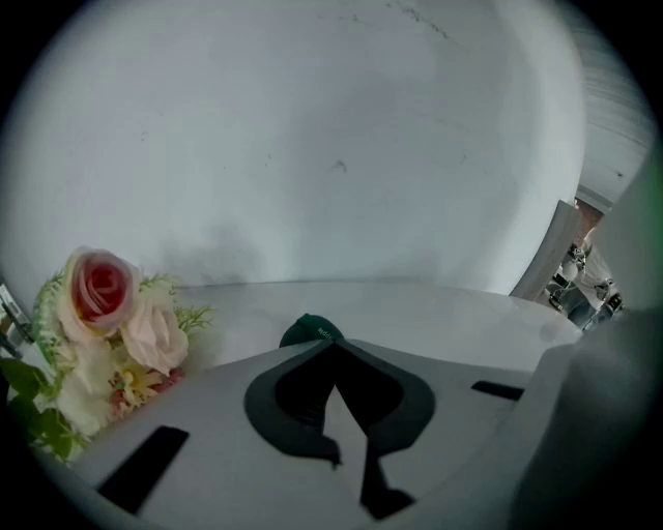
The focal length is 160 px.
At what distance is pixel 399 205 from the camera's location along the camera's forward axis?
150mm

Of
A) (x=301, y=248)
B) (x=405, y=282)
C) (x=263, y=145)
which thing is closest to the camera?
(x=263, y=145)

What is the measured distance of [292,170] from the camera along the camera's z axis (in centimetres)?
11.2

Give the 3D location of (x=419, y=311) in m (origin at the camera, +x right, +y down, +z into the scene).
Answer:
(0.099, 0.053, 0.159)

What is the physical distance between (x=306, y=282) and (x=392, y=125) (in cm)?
18.0

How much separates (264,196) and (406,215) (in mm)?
144

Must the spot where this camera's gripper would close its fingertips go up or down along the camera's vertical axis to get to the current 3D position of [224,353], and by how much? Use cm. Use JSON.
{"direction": "down", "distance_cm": 2.3}

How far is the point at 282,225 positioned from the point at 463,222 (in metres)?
0.242

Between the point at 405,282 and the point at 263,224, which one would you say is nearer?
the point at 263,224

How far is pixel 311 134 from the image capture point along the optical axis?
98 millimetres

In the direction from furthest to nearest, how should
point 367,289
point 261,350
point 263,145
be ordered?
point 367,289 → point 261,350 → point 263,145

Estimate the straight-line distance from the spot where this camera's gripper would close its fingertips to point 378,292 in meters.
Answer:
0.088

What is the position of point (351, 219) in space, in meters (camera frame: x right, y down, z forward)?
(0.020, -0.044, 0.149)

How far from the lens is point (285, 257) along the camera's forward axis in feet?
0.512

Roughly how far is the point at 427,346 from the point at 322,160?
189 mm

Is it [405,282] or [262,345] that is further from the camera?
[405,282]

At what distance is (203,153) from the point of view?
0.280 ft

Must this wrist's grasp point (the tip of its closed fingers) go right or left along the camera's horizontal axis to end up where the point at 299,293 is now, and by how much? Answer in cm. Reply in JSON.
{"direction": "left", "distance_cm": 4.3}

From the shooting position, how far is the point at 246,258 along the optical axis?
0.146 metres

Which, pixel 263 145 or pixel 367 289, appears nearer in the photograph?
pixel 263 145

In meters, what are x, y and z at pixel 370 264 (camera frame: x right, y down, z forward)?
(0.047, 0.000, 0.186)

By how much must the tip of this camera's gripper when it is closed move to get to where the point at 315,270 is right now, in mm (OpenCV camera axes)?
(-26, -46, 63)

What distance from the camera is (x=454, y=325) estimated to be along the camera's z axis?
14.2 cm

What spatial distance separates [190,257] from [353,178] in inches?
7.02

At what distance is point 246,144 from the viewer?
92mm

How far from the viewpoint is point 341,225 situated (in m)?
0.149

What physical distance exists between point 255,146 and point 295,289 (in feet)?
0.466
